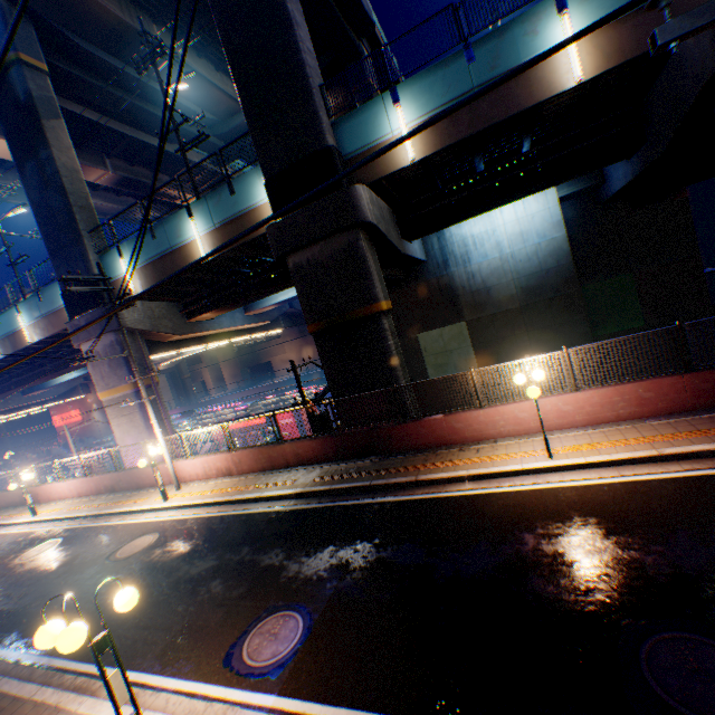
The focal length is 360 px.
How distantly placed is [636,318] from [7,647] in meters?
27.8

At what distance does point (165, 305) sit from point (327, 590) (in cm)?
1891

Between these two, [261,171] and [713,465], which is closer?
[713,465]

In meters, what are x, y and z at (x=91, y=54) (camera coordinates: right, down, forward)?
(-15.28, -17.39, 20.50)

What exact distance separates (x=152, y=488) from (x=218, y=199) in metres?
13.5

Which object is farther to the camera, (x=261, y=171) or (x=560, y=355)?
(x=261, y=171)

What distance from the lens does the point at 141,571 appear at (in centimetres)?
977

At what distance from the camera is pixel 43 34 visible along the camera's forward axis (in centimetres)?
1903

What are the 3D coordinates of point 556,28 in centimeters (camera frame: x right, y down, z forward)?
(574, -947, 1029)

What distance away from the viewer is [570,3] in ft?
33.1

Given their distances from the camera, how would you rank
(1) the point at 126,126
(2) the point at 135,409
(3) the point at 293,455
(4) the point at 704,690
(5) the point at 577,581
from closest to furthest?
(4) the point at 704,690, (5) the point at 577,581, (3) the point at 293,455, (2) the point at 135,409, (1) the point at 126,126

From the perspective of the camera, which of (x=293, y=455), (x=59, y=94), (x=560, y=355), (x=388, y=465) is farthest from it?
(x=59, y=94)

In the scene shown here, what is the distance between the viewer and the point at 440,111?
11766mm

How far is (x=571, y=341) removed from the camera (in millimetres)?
19391

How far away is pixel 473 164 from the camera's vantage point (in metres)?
14.4

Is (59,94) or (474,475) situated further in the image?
(59,94)

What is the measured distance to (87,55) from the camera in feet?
67.3

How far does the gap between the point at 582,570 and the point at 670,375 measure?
20.3 ft

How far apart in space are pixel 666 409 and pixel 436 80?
1187 centimetres

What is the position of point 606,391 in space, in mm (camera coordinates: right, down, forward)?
(6611, 906, 9508)

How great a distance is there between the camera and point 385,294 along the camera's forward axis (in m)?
13.9

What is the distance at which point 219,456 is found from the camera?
15047mm

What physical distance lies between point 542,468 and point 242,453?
10.9 m
